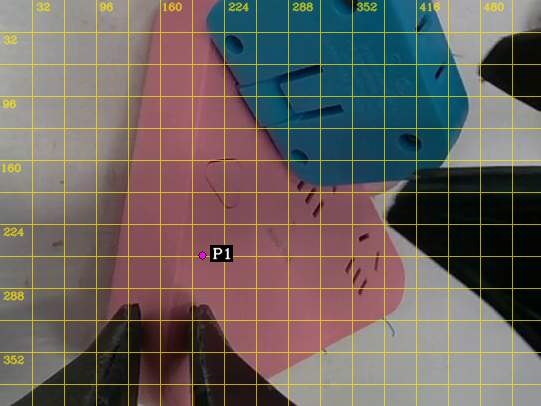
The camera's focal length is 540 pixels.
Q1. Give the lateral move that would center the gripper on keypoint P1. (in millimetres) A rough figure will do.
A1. right: 10 mm

